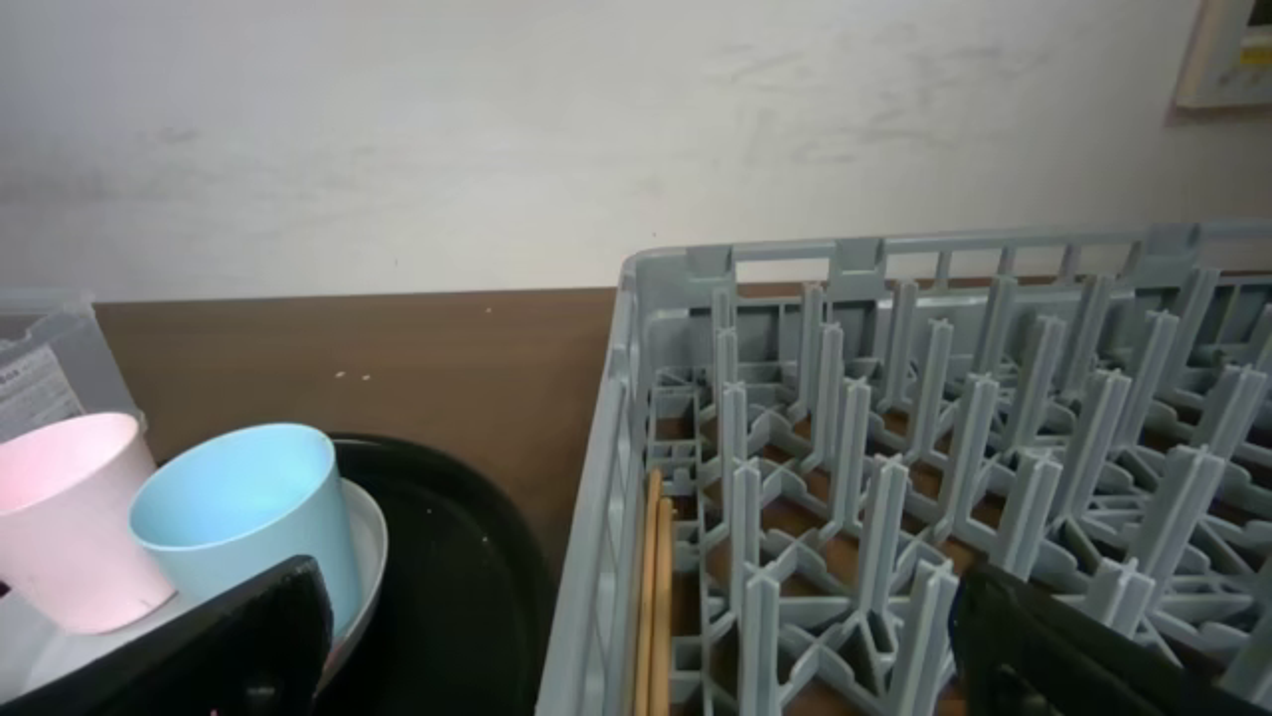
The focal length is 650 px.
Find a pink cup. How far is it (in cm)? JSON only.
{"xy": [68, 528], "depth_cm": 26.3}
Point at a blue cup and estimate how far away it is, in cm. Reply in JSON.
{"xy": [241, 506], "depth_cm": 28.4}
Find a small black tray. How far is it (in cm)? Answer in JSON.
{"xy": [448, 657], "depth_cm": 28.3}
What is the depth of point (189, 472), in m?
0.27
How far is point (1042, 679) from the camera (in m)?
0.07
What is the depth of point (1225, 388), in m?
0.27
